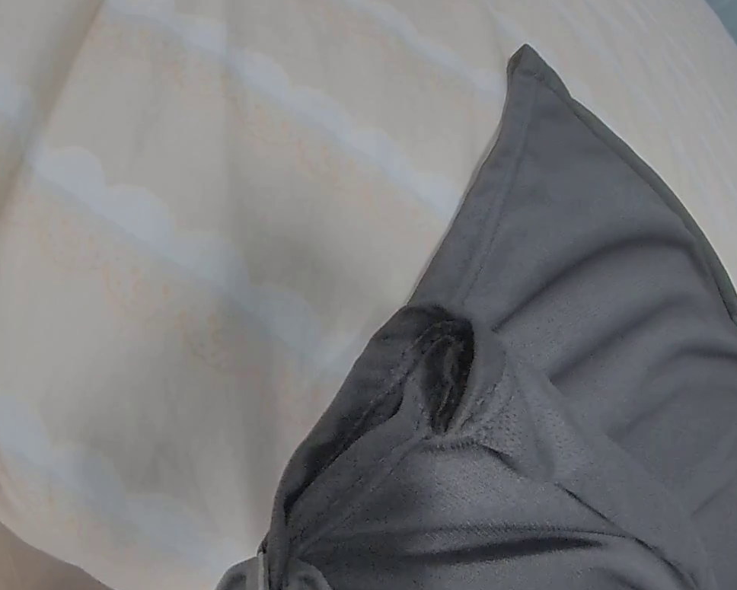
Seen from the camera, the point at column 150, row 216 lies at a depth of 4 inches.
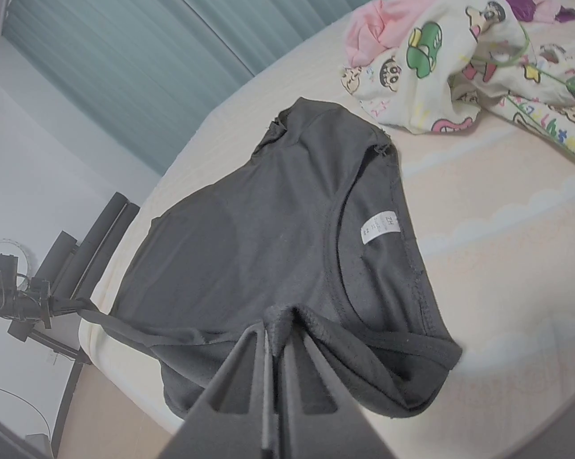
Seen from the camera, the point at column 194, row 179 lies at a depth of 24 inches.
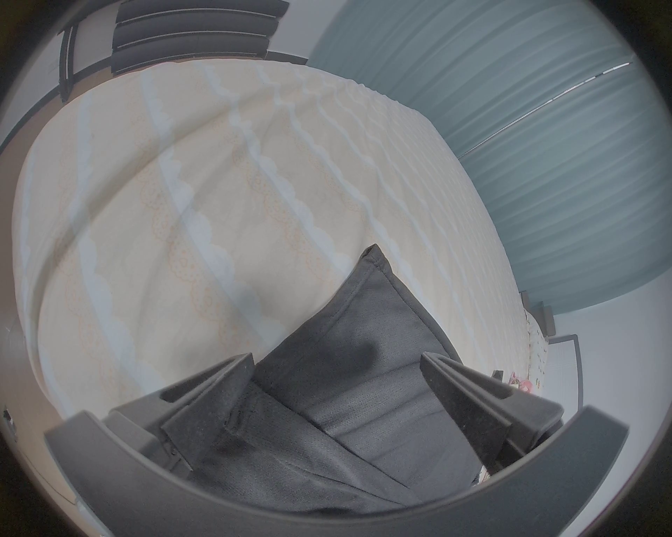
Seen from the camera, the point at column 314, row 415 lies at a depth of 4 inches.
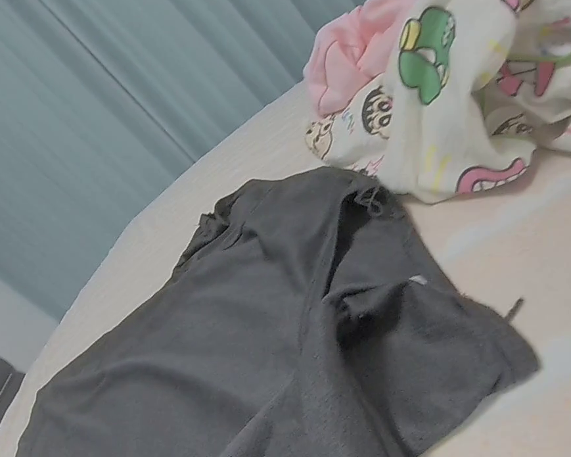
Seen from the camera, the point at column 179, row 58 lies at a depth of 57 inches.
